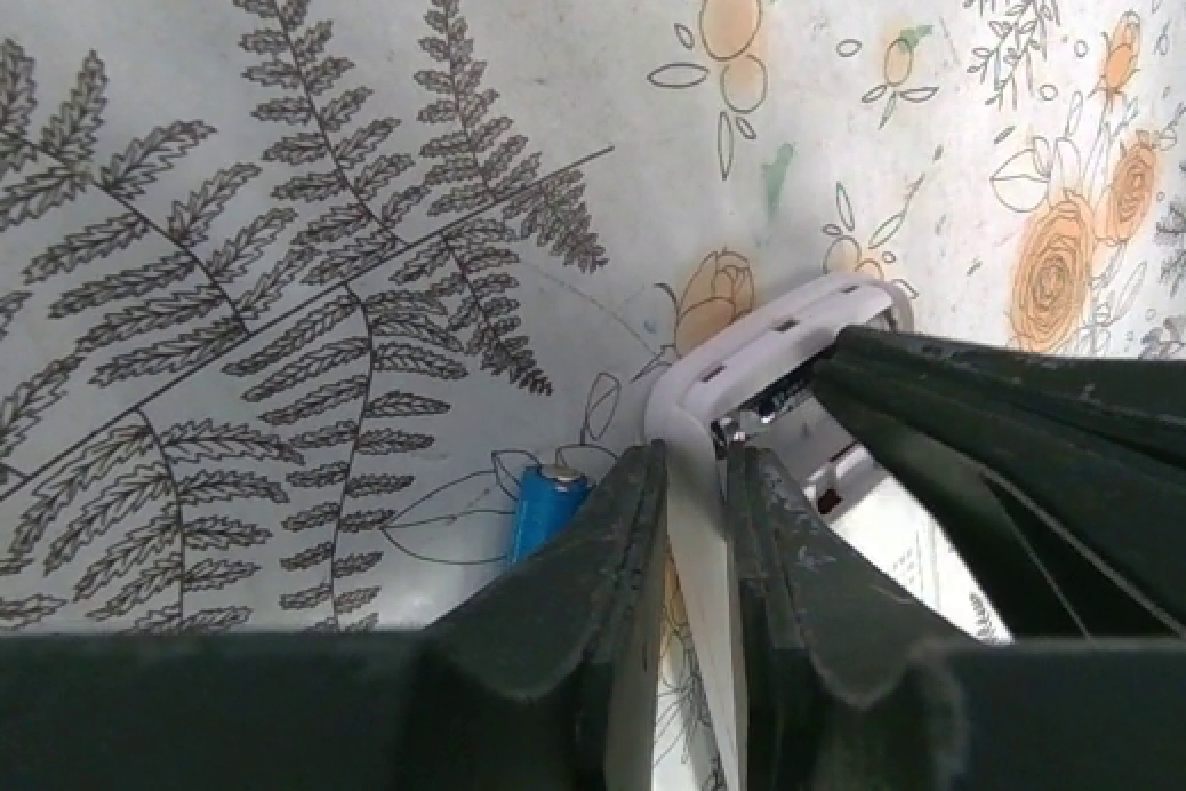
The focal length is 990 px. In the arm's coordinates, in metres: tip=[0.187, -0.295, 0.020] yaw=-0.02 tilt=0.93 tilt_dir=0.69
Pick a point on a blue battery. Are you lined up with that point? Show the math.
Blue battery: at (551, 488)
Spot straight below the gripper: (659, 446)
Gap right in the picture ≈ -0.026 m
Gap up in the picture ≈ 0.004 m
Picture right, in the arm's axes = (cos(yaw), sin(yaw)) = (cos(-0.02), sin(-0.02)) = (1.000, -0.020)
Picture up, in the arm's axes = (-sin(yaw), cos(yaw)) = (0.020, 1.000)
Move = gap right × picture right + gap up × picture up = -0.026 × (1.000, -0.020) + 0.004 × (0.020, 1.000) = (-0.026, 0.005) m
Target = tip + move = (0.187, -0.295) + (-0.026, 0.005) = (0.161, -0.290) m
Distance to move = √((-0.026)² + 0.005²) = 0.026 m
Lined up (within 0.02 m)? 0.026 ≥ 0.02, so no
